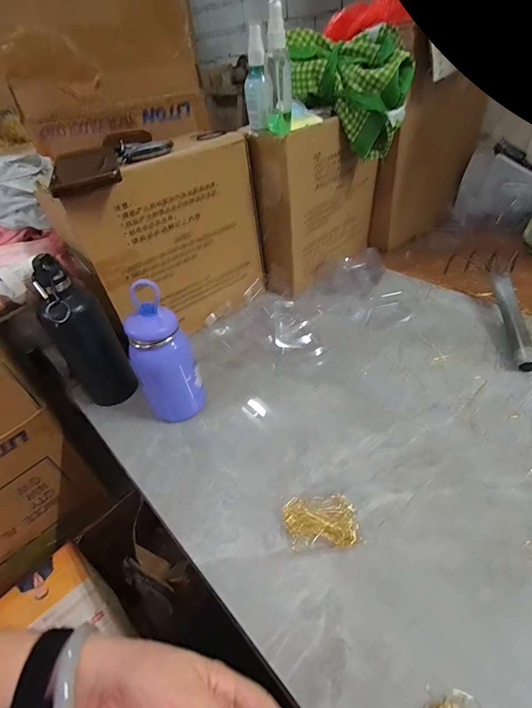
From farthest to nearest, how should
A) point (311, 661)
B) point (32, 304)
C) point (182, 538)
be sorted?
point (32, 304), point (182, 538), point (311, 661)

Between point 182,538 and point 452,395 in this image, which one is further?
point 452,395

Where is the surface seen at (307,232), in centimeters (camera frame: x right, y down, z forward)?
(7.4, -21.7, 61.4)

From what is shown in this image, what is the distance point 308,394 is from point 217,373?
5.82 inches

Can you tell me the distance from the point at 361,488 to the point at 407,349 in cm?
25.3

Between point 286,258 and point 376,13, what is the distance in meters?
0.443

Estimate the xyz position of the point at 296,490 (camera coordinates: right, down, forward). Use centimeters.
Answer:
(3.5, 15.4, 38.6)

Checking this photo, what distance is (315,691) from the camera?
26.7 cm

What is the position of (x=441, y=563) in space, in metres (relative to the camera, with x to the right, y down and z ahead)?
(0.163, 0.196, 0.321)

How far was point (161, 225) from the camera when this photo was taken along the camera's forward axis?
19.31 inches

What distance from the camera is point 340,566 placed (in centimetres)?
32.7

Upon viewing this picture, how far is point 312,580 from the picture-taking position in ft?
1.048

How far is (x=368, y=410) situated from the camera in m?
0.462

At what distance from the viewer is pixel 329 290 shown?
666mm

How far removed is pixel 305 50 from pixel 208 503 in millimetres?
698

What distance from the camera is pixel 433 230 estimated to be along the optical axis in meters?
0.827

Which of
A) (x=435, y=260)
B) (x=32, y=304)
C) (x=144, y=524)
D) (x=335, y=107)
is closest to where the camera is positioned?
(x=32, y=304)

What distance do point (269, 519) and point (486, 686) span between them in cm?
20.8

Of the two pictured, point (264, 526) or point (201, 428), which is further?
point (201, 428)

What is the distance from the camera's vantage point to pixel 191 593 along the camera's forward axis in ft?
2.115

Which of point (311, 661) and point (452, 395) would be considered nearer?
point (311, 661)

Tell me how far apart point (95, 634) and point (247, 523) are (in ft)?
0.510

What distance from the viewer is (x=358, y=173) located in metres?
0.655
